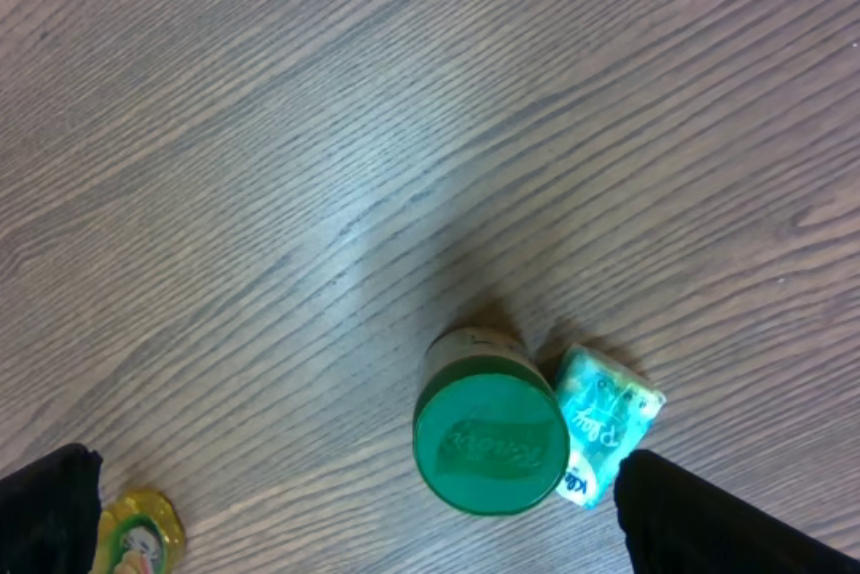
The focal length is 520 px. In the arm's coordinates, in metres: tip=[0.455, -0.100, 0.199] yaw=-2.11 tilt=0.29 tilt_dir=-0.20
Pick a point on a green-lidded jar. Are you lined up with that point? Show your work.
Green-lidded jar: pixel (491, 428)
Going straight down, the gripper lands at: (407, 291)
Gap right in the image ≈ 0.038 m
Gap up in the image ≈ -0.042 m
Image right, in the arm's axes = (cos(yaw), sin(yaw)) = (cos(-2.11), sin(-2.11)) = (-0.513, -0.858)
Image up, in the arm's axes = (-sin(yaw), cos(yaw)) = (0.858, -0.513)
Move = gap right × image right + gap up × image up = 0.038 × (-0.513, -0.858) + (-0.042) × (0.858, -0.513) = (-0.056, -0.011) m
Target = tip + move = (0.455, -0.100) + (-0.056, -0.011) = (0.399, -0.111) m
Length of the move = √((-0.056)² + (-0.011)²) = 0.057 m
Lined up (within 0.02 m)? 0.057 ≥ 0.02, so no
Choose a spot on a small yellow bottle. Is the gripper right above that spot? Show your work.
Small yellow bottle: pixel (140, 539)
Going straight down, the gripper lands at: (407, 291)
Gap right in the image ≈ -0.158 m
Gap up in the image ≈ -0.153 m
Image right, in the arm's axes = (cos(yaw), sin(yaw)) = (cos(-2.11), sin(-2.11)) = (-0.513, -0.858)
Image up, in the arm's axes = (-sin(yaw), cos(yaw)) = (0.858, -0.513)
Move = gap right × image right + gap up × image up = -0.158 × (-0.513, -0.858) + (-0.153) × (0.858, -0.513) = (-0.050, 0.214) m
Target = tip + move = (0.455, -0.100) + (-0.050, 0.214) = (0.405, 0.114) m
Length of the move = √((-0.050)² + 0.214²) = 0.220 m
Lined up (within 0.02 m)? 0.220 ≥ 0.02, so no
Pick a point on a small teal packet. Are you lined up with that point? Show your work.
Small teal packet: pixel (610, 405)
Going straight down, the gripper lands at: (407, 291)
Gap right in the image ≈ 0.106 m
Gap up in the image ≈ -0.052 m
Image right, in the arm's axes = (cos(yaw), sin(yaw)) = (cos(-2.11), sin(-2.11)) = (-0.513, -0.858)
Image up, in the arm's axes = (-sin(yaw), cos(yaw)) = (0.858, -0.513)
Move = gap right × image right + gap up × image up = 0.106 × (-0.513, -0.858) + (-0.052) × (0.858, -0.513) = (-0.099, -0.064) m
Target = tip + move = (0.455, -0.100) + (-0.099, -0.064) = (0.356, -0.164) m
Length of the move = √((-0.099)² + (-0.064)²) = 0.118 m
Lined up (within 0.02 m)? 0.118 ≥ 0.02, so no
